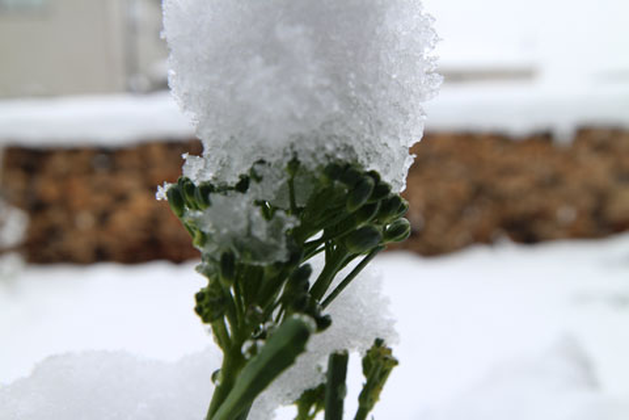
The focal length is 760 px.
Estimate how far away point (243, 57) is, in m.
0.15
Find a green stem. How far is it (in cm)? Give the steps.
Position in the image: (351, 276)
Endpoints: (323, 306), (380, 247)
Span in pixels = √((380 - 323)² + (306 - 247)²) = 82 px
Actual span ≈ 1.8 cm
Depth = focal length · actual span / span in pixels = 760 · 1.8 / 82 = 16.7 cm
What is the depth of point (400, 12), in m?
0.16
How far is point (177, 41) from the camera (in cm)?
16.1
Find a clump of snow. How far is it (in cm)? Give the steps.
Position in the image: (243, 229)
Endpoints: (186, 213), (286, 243)
Span in pixels = √((286 - 186)² + (243 - 213)²) = 104 px
Actual span ≈ 2.0 cm
Depth = focal length · actual span / span in pixels = 760 · 2.0 / 104 = 14.6 cm
